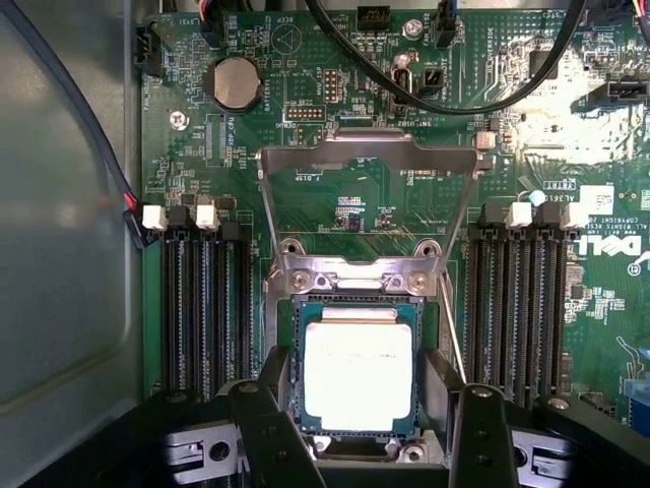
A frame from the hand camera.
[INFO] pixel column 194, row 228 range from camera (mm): 156
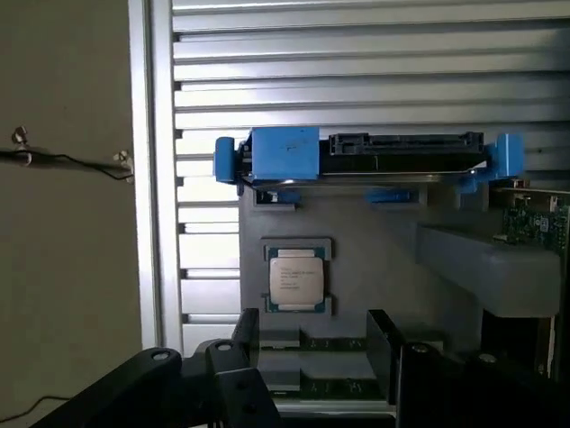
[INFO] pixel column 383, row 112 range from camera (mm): 286
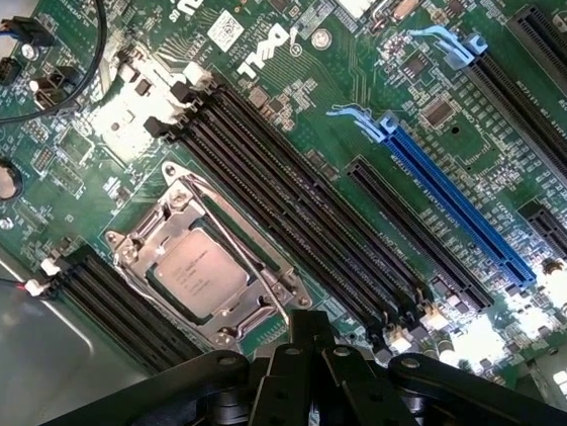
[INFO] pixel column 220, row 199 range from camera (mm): 198
